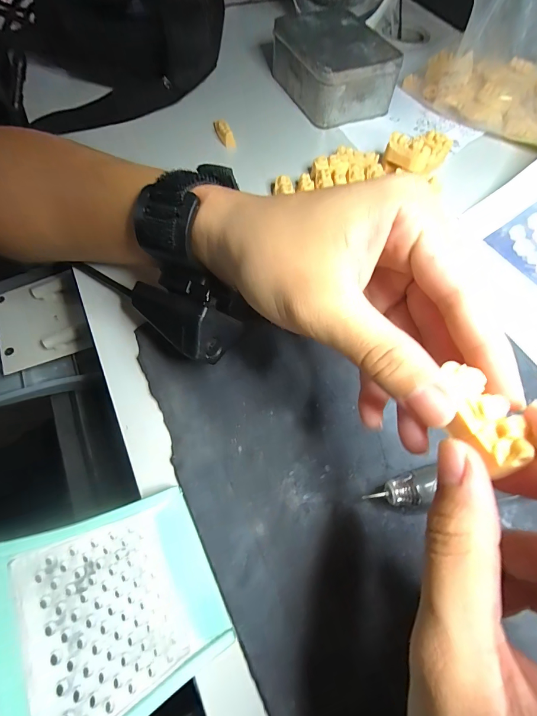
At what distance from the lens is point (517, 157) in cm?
34.0

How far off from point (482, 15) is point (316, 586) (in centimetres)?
46.1

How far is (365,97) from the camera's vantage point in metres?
0.34

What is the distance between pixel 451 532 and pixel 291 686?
0.388 ft

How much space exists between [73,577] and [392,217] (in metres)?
0.19

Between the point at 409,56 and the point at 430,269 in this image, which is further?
the point at 409,56

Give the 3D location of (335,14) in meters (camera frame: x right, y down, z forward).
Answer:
(0.071, -0.361, 0.350)

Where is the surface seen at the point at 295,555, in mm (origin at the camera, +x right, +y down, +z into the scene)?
(14, 102, 180)

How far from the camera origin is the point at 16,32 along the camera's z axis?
0.36 m

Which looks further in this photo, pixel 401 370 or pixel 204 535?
pixel 204 535

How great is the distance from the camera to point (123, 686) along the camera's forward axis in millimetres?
133

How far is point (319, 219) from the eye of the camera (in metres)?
0.13

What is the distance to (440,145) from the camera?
1.049 feet

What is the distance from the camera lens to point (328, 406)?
0.22m

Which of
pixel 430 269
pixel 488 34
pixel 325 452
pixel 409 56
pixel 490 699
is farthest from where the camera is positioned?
pixel 409 56

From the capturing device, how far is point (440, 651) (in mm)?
92

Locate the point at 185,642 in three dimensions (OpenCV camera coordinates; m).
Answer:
(-0.036, 0.126, 0.156)

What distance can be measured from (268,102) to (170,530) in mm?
462

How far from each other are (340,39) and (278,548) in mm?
458

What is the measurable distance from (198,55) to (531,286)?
1.241 ft

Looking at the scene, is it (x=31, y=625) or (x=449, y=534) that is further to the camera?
(x=31, y=625)

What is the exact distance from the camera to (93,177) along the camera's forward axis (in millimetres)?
183

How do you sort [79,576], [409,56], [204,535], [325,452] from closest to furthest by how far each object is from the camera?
1. [79,576]
2. [204,535]
3. [325,452]
4. [409,56]
